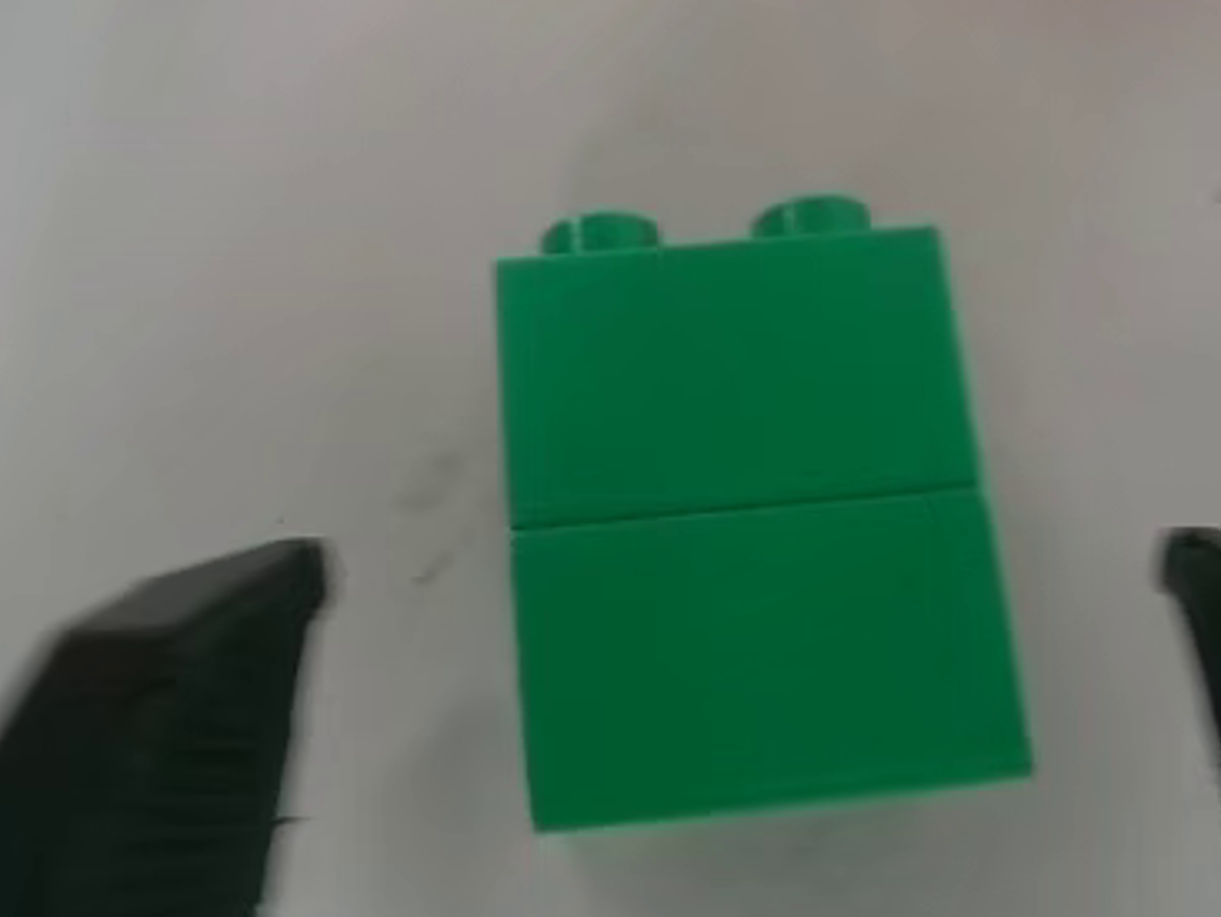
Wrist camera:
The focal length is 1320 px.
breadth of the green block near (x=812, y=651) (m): 0.021
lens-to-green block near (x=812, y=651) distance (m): 0.093
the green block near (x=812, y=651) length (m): 0.035
